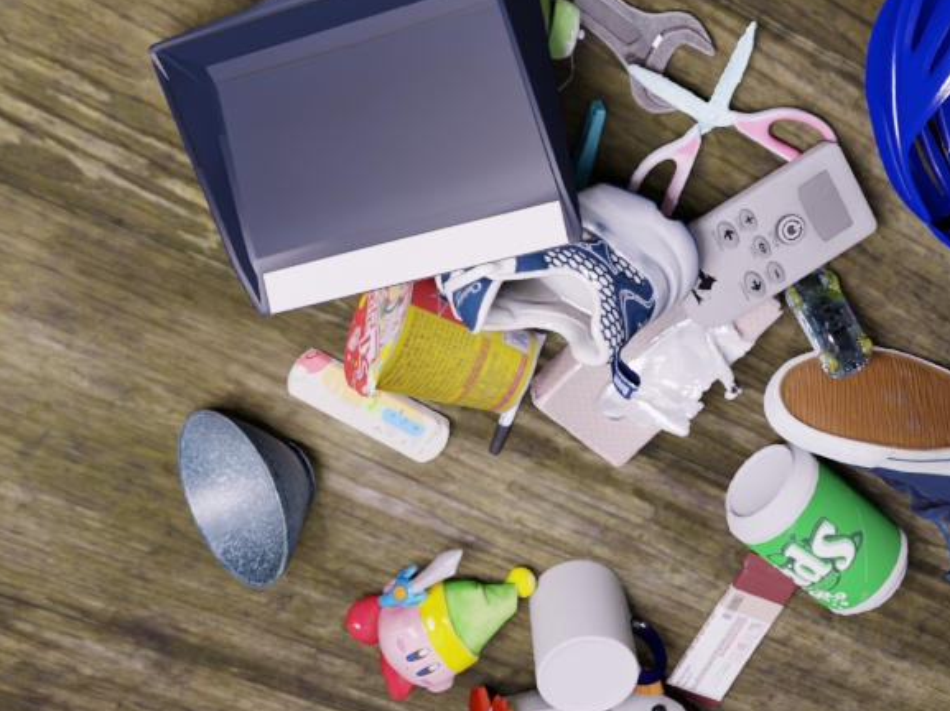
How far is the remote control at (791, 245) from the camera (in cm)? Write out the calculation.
Edges: (681, 302), (861, 189)
True size across the view: about 14.8 cm
Apparent size = sqrt((861 - 681)^2 + (302 - 189)^2) = 213 px
Focal length: about 1510 px
Distance from the camera = focal length * true size / apparent size = 1510 * 14.8 / 213 = 104.9 cm
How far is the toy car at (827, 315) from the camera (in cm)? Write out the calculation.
Edges: (803, 278), (858, 371)
True size across the view: about 8.0 cm
Apparent size = sqrt((858 - 803)^2 + (371 - 278)^2) = 108 px
Distance from the camera = focal length * true size / apparent size = 1510 * 8.0 / 108 = 111.9 cm
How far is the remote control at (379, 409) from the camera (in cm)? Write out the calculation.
Edges: (292, 365), (446, 446)
True size across the view: about 12.9 cm
Apparent size = sqrt((446 - 292)^2 + (446 - 365)^2) = 174 px
Distance from the camera = focal length * true size / apparent size = 1510 * 12.9 / 174 = 111.9 cm
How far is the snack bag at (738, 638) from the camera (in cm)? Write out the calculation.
Edges: (777, 568), (692, 696)
True size across the view: about 13.0 cm
Apparent size = sqrt((777 - 692)^2 + (696 - 568)^2) = 154 px
Distance from the camera = focal length * true size / apparent size = 1510 * 13.0 / 154 = 127.5 cm
